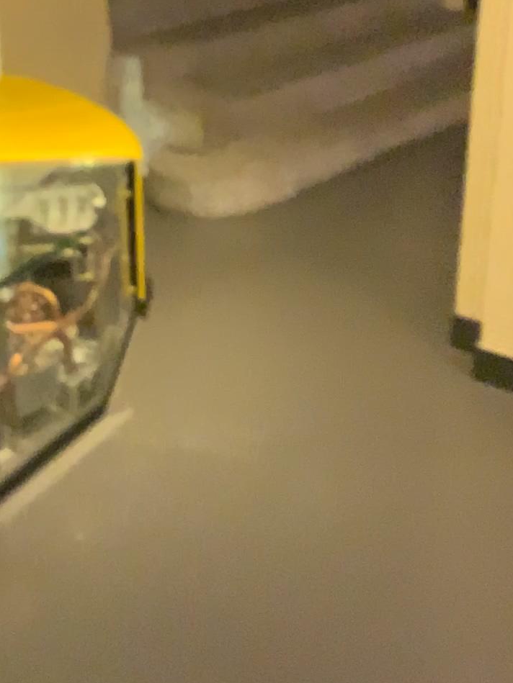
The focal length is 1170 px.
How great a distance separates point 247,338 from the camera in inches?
124

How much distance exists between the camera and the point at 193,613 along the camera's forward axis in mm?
2149

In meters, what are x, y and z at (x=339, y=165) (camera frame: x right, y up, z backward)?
(0.31, 0.66, -4.35)

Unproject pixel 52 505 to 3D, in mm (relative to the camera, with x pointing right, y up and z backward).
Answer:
(-426, -344, -2442)

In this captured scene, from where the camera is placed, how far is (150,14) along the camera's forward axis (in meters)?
4.71

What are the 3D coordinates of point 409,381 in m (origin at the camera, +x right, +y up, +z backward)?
(0.38, -0.10, -2.94)

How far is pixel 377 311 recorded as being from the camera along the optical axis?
3308 millimetres

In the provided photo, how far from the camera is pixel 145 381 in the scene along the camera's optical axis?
2921 millimetres

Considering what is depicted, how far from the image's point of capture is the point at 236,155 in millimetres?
4179

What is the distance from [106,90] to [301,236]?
2.99 feet

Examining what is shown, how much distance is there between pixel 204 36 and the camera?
4.72 m

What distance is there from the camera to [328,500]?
8.11 feet

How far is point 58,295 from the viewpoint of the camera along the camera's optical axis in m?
2.75
